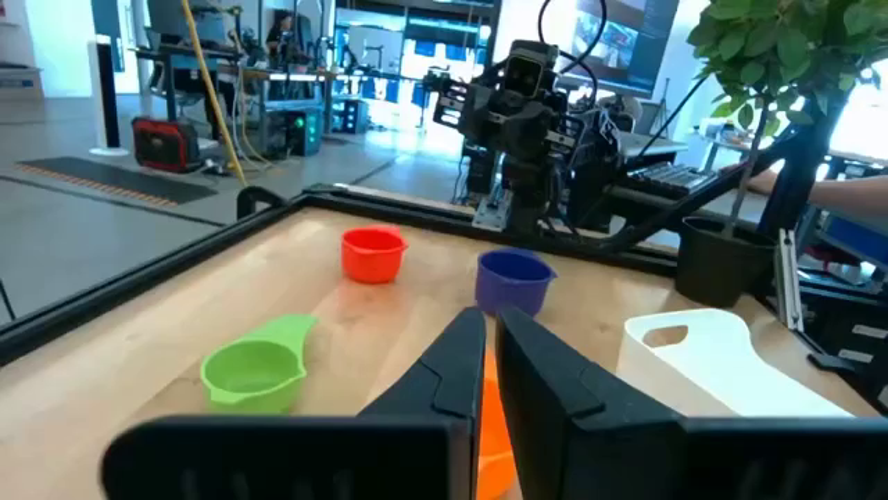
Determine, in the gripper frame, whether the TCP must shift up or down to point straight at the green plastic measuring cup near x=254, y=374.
down
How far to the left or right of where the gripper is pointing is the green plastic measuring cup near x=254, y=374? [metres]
left by 0.156 m
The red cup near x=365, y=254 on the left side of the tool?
yes
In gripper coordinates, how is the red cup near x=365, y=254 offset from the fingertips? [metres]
left by 0.104 m, then down by 0.117 m, then forward by 0.378 m
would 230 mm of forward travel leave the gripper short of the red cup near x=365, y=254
yes
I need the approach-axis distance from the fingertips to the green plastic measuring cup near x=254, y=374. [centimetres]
about 18.8 cm
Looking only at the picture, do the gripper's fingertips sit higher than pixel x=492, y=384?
yes
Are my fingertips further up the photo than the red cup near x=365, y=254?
no
